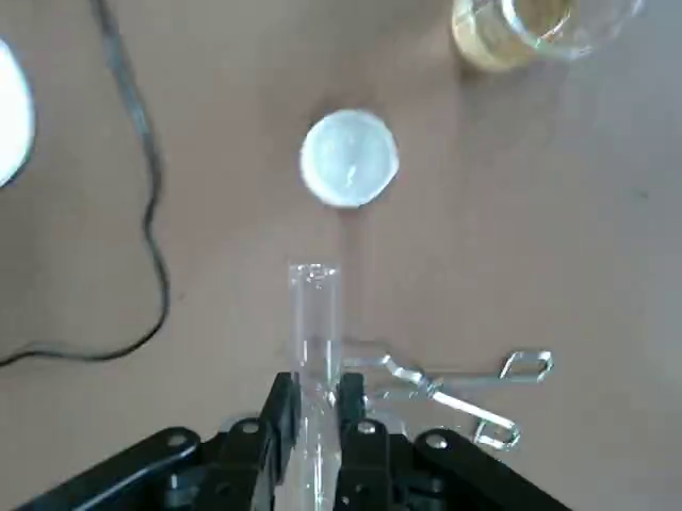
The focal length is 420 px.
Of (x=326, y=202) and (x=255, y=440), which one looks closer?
(x=255, y=440)

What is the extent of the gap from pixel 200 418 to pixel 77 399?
0.366 ft

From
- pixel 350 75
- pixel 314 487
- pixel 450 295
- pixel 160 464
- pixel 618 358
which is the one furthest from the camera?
pixel 618 358

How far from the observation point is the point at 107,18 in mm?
283

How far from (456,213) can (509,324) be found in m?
0.119

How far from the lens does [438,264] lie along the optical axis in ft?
1.160

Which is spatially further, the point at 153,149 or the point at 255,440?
the point at 153,149

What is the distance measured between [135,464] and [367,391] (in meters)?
0.312

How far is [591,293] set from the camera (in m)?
0.372

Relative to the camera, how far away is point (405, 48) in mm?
300

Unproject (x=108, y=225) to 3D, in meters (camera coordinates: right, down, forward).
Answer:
(-0.186, -0.029, 0.326)

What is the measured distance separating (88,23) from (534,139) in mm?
337

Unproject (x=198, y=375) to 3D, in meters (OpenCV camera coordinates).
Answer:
(-0.130, 0.103, 0.373)

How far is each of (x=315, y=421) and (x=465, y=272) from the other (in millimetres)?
251

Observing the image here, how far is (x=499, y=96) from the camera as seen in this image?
31.4 cm

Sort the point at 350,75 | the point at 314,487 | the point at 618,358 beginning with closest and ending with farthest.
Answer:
the point at 314,487 < the point at 350,75 < the point at 618,358

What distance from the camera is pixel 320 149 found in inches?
11.73

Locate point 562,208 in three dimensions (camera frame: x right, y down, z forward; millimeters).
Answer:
(184, -45, 345)

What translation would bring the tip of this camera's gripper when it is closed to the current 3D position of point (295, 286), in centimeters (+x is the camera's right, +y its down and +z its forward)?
(-3.1, -2.9, 19.3)

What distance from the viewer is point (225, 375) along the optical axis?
1.228 feet

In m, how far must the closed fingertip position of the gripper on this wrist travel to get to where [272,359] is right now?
0.226

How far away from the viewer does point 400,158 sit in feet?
1.063

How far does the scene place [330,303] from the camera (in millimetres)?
349

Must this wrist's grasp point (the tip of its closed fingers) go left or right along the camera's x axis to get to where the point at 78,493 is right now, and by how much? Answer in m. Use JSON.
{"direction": "left", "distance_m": 0.046}

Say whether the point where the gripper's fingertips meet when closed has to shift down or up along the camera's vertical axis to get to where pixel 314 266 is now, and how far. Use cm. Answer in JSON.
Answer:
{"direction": "up", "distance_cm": 4.6}

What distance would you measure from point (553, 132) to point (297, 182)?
20.6cm

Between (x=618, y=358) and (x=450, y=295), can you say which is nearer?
(x=450, y=295)
